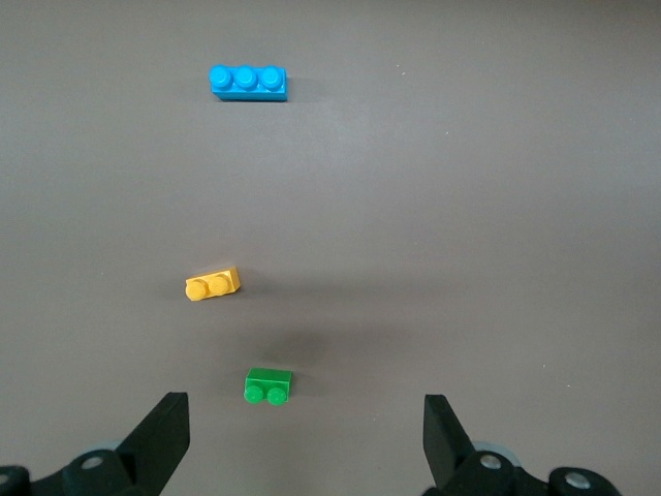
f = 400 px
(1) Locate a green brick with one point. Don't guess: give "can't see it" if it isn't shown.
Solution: (269, 386)
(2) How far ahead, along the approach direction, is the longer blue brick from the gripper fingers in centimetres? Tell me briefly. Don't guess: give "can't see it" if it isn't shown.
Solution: 36.1 centimetres in the pointing direction.
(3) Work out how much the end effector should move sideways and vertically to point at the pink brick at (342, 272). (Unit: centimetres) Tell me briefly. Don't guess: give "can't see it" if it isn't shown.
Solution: can't see it
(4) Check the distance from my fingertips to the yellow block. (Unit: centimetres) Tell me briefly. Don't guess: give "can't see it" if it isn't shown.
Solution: Approximately 39.9 centimetres.
